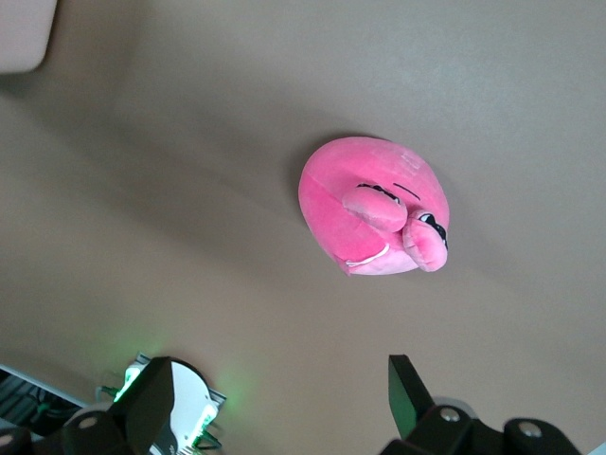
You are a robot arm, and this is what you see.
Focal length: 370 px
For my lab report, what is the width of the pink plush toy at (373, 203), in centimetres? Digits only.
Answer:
17
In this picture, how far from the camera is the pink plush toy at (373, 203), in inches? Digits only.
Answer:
13
